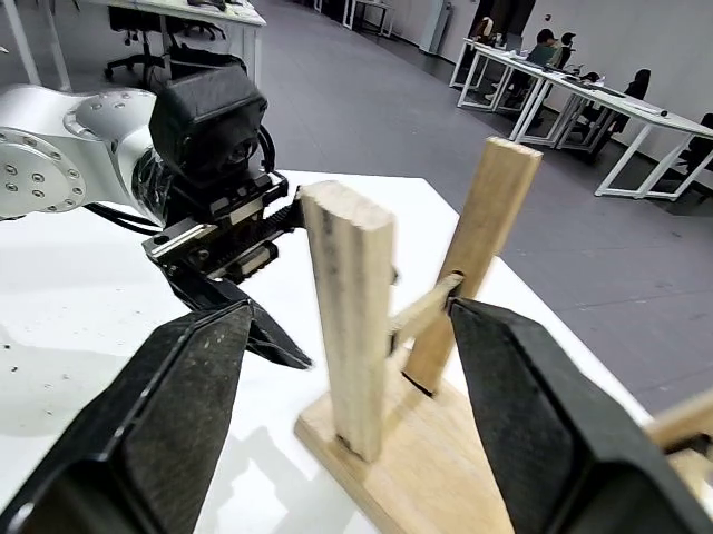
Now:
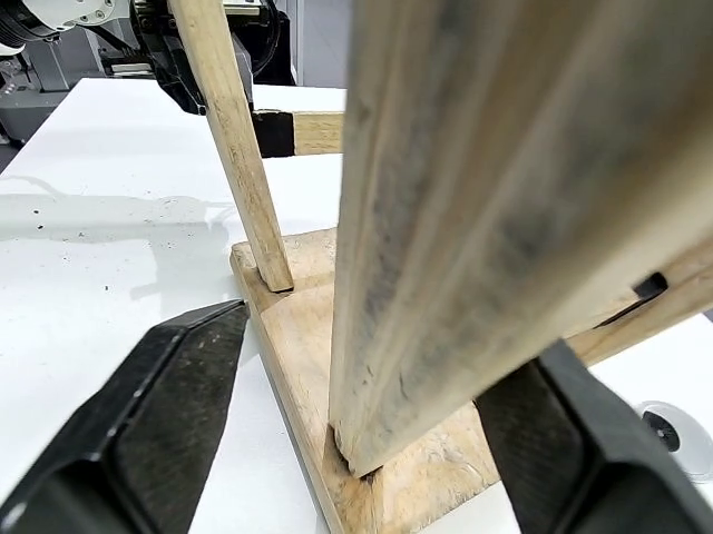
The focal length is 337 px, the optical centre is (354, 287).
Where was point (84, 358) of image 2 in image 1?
out of view
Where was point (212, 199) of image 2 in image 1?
hidden
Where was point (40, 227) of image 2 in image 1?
[15, 369]
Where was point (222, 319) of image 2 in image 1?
on the gripper
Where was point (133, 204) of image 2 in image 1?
[119, 326]
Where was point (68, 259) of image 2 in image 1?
[53, 410]
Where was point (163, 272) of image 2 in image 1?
hidden
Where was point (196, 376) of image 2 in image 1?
on the gripper
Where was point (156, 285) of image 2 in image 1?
hidden
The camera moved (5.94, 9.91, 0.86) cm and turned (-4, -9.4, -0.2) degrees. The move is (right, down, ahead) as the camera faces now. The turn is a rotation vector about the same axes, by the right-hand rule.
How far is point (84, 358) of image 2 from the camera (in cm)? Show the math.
Same point in image 1: out of view, so can't triangulate
Estimated depth ≈ 23.2 cm
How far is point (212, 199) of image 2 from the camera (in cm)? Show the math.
Same point in image 1: hidden, so can't triangulate
Estimated depth ≈ 36.9 cm
